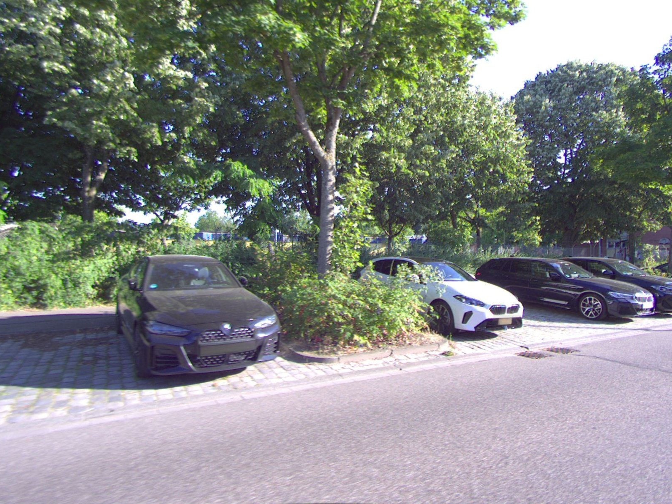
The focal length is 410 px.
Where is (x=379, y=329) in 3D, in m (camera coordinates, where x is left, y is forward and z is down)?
(-0.76, 7.19, 1.30)

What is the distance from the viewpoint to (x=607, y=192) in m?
25.8

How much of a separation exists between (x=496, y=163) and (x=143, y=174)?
15418 millimetres

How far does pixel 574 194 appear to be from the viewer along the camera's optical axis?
1134 inches

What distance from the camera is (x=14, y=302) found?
31.7ft

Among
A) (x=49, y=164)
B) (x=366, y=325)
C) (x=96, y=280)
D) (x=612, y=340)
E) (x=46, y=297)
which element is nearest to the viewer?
(x=366, y=325)

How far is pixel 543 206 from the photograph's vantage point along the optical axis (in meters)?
27.5

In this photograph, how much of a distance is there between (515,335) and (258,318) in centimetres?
544

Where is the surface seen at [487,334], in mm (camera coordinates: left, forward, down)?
(-3037, 8319, 1580)

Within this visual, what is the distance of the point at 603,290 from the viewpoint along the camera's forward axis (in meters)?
10.6

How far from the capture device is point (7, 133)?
14744mm

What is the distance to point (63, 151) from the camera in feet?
46.1

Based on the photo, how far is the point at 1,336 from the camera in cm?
708

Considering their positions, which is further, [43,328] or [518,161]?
[518,161]

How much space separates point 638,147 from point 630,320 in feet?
21.2

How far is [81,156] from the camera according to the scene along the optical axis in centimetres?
1705

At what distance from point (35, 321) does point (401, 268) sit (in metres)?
7.26

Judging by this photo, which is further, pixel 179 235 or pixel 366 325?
pixel 179 235

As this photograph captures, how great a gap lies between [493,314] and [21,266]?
35.8ft

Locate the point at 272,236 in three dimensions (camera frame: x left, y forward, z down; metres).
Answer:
(2.08, 13.49, -0.49)

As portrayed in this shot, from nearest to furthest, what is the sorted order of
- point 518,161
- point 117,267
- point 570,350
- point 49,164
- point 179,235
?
point 570,350, point 117,267, point 179,235, point 49,164, point 518,161

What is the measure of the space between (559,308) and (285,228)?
843 centimetres
